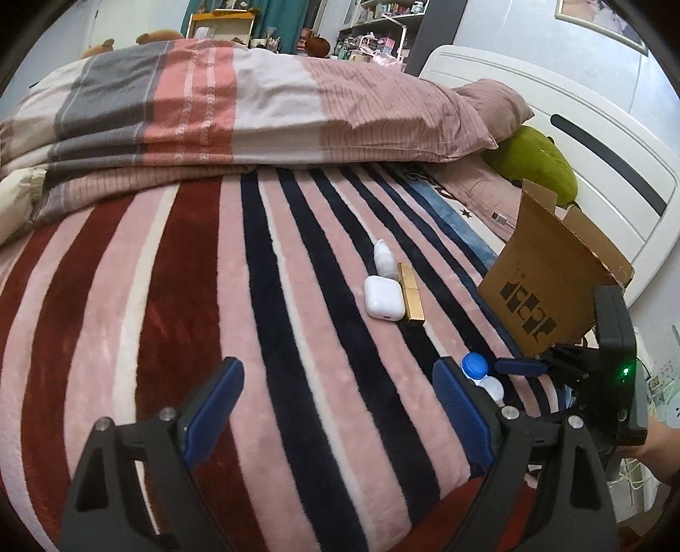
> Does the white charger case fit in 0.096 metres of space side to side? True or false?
True.
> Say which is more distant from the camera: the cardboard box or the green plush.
The green plush.
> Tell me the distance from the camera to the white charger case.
0.264 metres.
